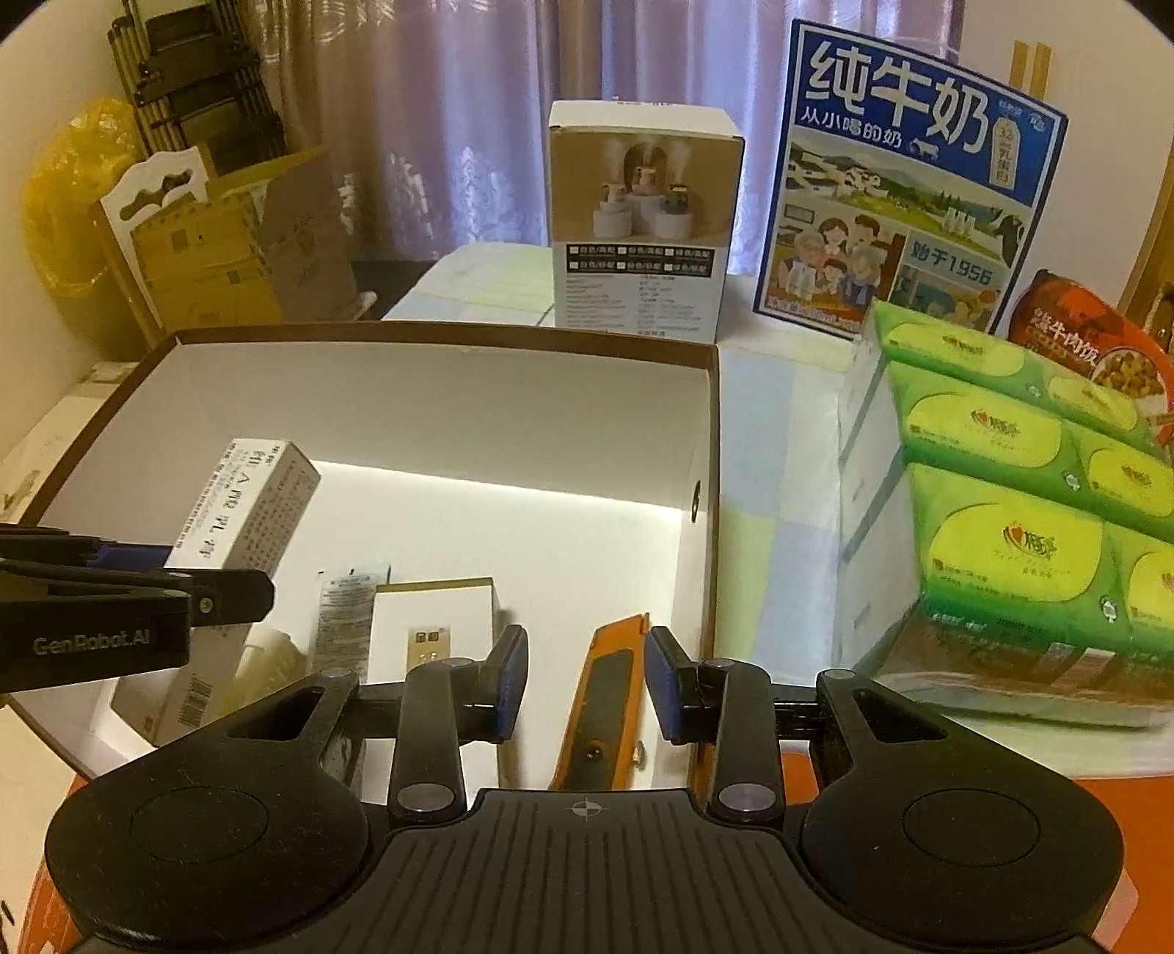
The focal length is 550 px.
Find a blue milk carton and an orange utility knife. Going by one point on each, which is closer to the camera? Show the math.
Blue milk carton: at (903, 184), depth ≈ 32.4 cm
Orange utility knife: at (606, 705), depth ≈ 23.8 cm
Depths: 23.8 < 32.4
Answer: orange utility knife
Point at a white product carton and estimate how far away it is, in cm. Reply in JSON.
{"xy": [646, 221], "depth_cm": 35.3}
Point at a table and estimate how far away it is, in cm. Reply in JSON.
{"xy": [778, 514], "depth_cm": 32.8}
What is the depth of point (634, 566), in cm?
30.4
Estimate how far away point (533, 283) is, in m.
0.505
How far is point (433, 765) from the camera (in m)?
0.063
